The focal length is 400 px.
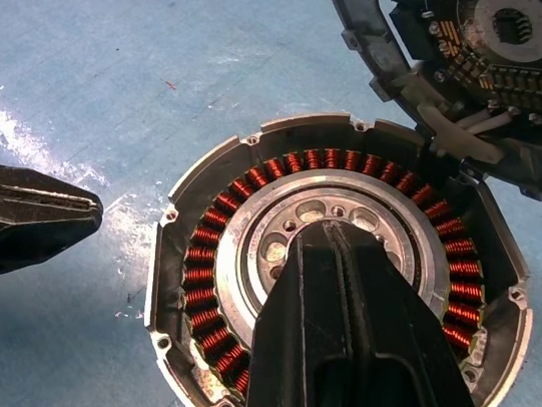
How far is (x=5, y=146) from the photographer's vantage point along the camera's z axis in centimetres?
18.3

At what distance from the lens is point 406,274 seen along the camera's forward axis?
10.9 cm

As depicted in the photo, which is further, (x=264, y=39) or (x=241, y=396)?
(x=264, y=39)

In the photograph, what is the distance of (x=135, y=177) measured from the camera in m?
0.167

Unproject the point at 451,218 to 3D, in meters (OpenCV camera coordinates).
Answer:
(0.051, 0.004, 0.110)

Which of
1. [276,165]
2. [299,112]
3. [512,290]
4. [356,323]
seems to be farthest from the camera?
[299,112]

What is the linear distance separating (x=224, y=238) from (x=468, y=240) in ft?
0.225

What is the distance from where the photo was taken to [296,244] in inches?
3.26

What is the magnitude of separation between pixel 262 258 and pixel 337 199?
0.028 m

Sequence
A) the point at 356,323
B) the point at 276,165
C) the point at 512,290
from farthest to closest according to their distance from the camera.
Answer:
the point at 276,165 > the point at 512,290 > the point at 356,323

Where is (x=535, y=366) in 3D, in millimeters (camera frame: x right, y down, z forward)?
(77, 48, 114)

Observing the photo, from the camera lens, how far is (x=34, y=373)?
127mm

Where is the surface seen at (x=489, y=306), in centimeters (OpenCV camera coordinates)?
(5.7, 2.7, 10.1)

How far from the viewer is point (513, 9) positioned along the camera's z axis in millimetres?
69

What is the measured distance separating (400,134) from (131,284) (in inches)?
4.03

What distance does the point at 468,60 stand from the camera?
86mm

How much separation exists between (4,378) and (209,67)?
0.151 m

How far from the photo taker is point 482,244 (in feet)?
0.342

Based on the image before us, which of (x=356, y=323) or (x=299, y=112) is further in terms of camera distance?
(x=299, y=112)

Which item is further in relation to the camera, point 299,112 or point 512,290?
point 299,112

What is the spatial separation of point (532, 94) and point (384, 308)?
0.055 meters

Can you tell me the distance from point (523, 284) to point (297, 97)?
4.71 inches

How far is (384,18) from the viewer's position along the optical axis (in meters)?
0.095
